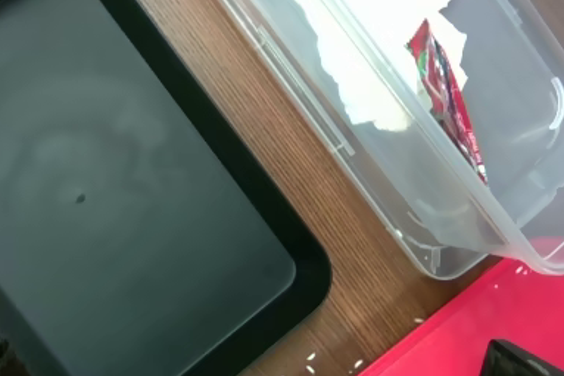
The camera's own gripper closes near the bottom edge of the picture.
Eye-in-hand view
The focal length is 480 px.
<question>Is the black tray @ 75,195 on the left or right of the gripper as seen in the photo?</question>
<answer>Left</answer>
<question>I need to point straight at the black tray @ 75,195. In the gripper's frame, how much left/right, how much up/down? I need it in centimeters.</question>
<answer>Left: 10.8 cm / down: 5.6 cm</answer>
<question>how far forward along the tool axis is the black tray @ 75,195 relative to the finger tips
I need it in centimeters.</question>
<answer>19.0 cm</answer>
